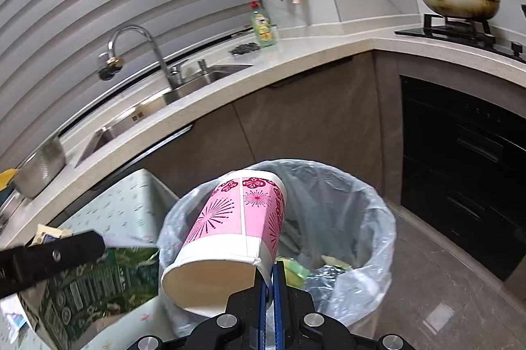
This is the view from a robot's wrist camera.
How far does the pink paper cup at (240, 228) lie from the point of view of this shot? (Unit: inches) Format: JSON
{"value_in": 4.7}
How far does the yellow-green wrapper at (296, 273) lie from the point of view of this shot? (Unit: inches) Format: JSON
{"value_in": 13.8}
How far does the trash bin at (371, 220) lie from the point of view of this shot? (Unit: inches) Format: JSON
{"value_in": 9.7}
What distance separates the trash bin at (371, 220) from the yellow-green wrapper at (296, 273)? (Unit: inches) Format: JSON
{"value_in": 5.9}
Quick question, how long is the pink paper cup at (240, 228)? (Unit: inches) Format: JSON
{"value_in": 4.0}
